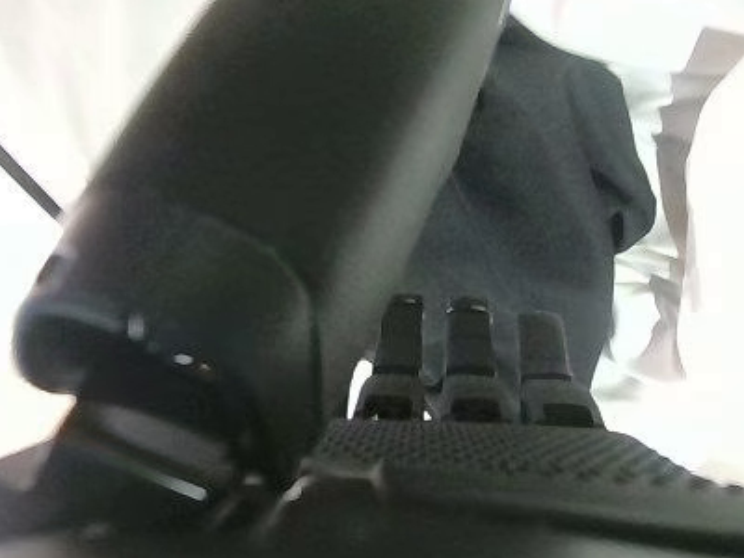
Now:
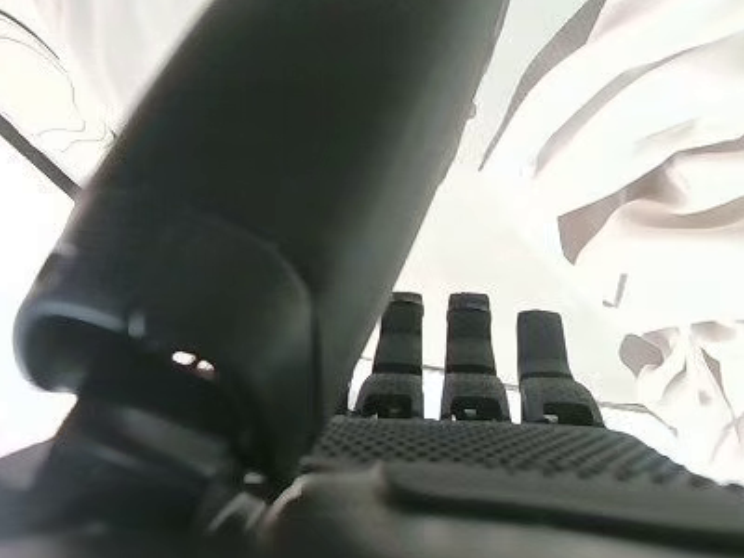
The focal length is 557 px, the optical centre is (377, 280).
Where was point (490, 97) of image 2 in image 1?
hidden
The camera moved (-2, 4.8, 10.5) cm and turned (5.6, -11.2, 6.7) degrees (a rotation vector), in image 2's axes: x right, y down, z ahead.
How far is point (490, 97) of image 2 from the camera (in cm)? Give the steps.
Match in image 1: hidden, so can't triangulate
Estimated depth ≈ 32.8 cm
